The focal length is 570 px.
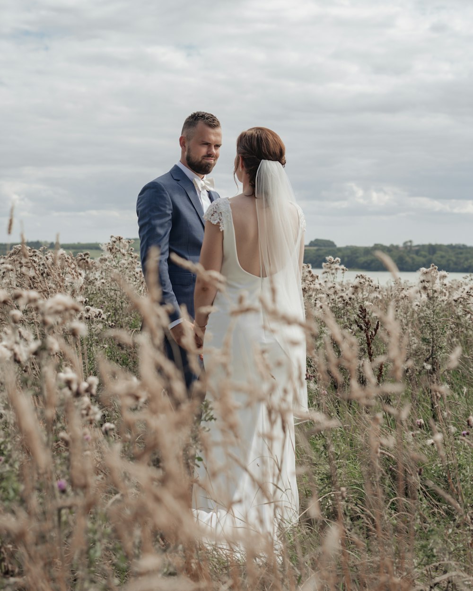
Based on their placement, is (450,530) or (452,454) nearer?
(450,530)

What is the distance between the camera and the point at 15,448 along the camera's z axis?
2.02m

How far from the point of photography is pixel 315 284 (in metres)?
6.36

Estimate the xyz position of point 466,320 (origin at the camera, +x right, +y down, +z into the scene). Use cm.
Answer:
(263, 29, 652)

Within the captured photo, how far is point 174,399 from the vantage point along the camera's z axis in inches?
111

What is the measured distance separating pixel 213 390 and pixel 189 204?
10.6 ft

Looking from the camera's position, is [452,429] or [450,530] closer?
[450,530]

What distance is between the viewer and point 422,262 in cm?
925

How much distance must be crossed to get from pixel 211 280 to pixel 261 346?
78.4 inches

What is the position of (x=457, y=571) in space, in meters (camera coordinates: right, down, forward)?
(0.81, 1.01, 2.09)

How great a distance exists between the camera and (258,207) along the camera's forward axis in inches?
153

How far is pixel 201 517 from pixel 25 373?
142cm

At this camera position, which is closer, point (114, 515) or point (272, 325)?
point (114, 515)

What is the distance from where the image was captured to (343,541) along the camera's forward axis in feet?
7.54

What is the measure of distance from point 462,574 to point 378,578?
0.46 metres

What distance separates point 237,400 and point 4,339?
89.3 inches

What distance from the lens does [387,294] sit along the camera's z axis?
814cm

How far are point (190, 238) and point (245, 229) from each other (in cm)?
85

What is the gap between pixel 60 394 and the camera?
1.73 meters

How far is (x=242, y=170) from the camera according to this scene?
13.0ft

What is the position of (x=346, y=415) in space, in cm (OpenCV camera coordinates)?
(91, 98, 467)

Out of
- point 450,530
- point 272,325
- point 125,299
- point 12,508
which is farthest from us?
point 125,299

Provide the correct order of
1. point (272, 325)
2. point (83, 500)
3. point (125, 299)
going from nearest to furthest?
point (83, 500) → point (272, 325) → point (125, 299)
